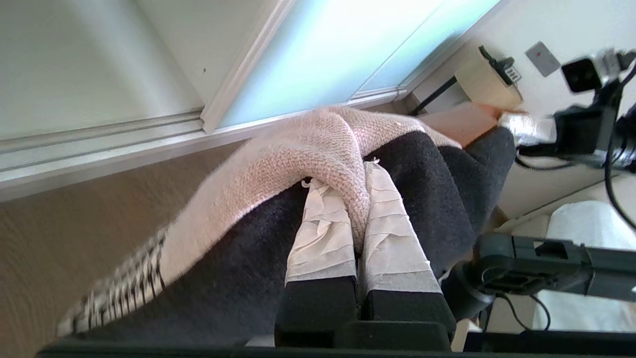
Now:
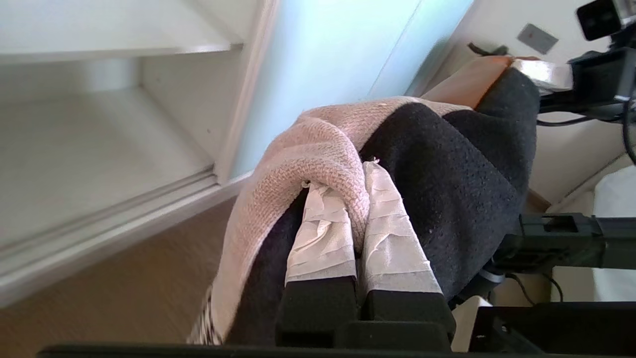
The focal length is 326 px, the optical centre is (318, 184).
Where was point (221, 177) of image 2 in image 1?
[209, 124]
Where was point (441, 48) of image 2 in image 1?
[452, 42]
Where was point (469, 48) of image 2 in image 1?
[479, 50]
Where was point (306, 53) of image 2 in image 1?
[335, 13]
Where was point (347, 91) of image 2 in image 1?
[356, 64]
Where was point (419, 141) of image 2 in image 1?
moved
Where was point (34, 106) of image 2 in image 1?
out of view
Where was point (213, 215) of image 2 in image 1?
[191, 163]
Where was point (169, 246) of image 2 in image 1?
[138, 188]
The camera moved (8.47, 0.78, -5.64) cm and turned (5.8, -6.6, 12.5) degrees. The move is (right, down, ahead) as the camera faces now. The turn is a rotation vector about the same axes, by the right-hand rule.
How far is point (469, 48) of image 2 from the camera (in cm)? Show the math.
Same point in image 1: (479, 50)
Lens distortion: small
With the camera's turn undone = (479, 50) rotated by (-5.8, 6.6, -12.5) degrees = (489, 44)
Shift in x = 489 - 469 = 20 px
Pixels from centre = 489 - 318 = 171 px
Depth = (focal length × move right - pixels from centre × move ahead) / shift = (326 × 8.47 - 171 × (-5.64)) / 20 = (2761.22 - (-964.44)) / 20 = 3725.66 / 20 = 186.3 cm
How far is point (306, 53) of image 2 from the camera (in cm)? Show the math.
Same point in image 1: (335, 13)
Lens distortion: small
With the camera's turn undone = (335, 13) rotated by (-5.8, 6.6, -12.5) degrees = (338, 48)
Shift in x = 338 - 306 = 32 px
Pixels from centre = 338 - 318 = 20 px
Depth = (focal length × move right - pixels from centre × move ahead) / shift = (326 × 8.47 - 20 × (-5.64)) / 32 = (2761.22 - (-112.8)) / 32 = 2874.02 / 32 = 89.8 cm
